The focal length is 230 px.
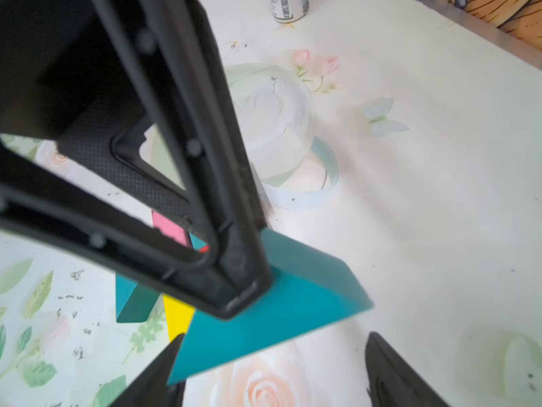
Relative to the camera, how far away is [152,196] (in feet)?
0.282

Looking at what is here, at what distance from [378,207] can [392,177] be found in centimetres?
2.9

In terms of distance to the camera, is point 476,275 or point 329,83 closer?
point 476,275

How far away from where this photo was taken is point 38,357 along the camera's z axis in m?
0.210

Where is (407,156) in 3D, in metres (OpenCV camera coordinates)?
(0.117, -0.037, 0.194)

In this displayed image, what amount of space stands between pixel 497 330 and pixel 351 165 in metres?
0.143

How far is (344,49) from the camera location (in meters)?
0.266

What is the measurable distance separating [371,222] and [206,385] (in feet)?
0.557

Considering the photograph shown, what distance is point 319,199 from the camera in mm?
200

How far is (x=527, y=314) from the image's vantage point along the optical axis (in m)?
0.133

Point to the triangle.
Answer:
(292, 310)

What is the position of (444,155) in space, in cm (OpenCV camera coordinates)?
(14.4, -3.7, 18.7)

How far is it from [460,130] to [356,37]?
6.14 inches

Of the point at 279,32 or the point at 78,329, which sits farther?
the point at 279,32

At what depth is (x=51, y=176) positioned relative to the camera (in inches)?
1.87

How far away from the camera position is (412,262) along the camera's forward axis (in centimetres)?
16.1

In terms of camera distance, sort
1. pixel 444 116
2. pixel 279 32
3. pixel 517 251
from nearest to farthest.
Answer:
1. pixel 517 251
2. pixel 444 116
3. pixel 279 32

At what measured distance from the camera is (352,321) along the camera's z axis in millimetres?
156
